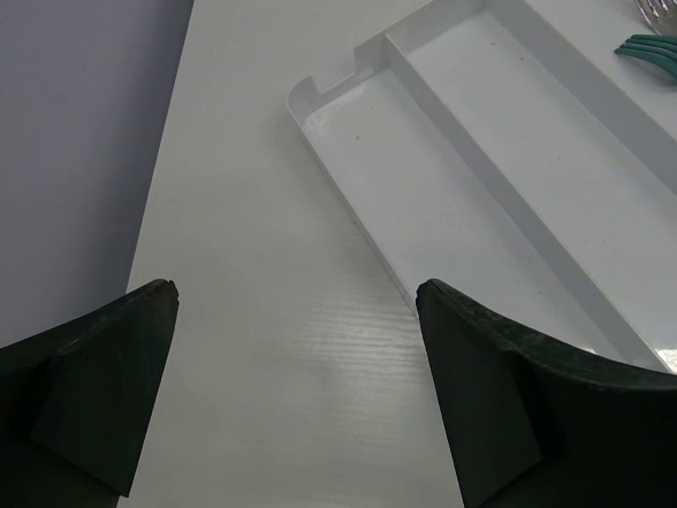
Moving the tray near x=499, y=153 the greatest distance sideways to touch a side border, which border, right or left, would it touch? Left
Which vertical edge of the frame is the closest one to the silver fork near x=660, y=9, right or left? Right
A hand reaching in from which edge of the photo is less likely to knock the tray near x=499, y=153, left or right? Left
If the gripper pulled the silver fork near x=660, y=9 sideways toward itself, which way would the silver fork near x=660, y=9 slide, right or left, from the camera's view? Left
